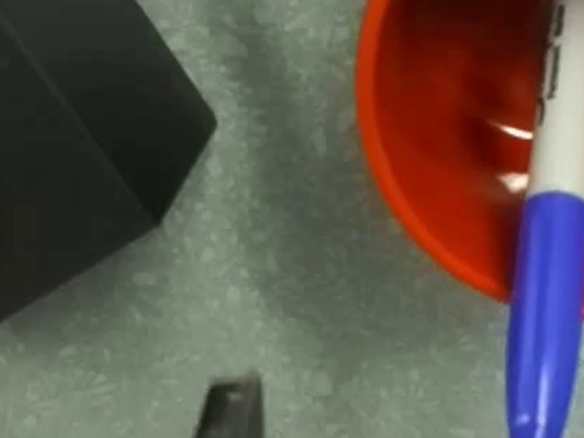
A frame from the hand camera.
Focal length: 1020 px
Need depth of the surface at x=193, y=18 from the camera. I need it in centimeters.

Somewhere near 26.2 cm.

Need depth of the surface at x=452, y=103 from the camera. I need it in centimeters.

24.1 cm, roughly.

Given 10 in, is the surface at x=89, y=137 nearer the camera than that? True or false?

True.

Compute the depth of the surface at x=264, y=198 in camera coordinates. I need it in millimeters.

278 mm, roughly.

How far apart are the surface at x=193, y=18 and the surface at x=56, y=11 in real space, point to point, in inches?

Around 2.2 in, point to point.

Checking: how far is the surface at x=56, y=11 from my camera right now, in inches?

About 8.4 in.

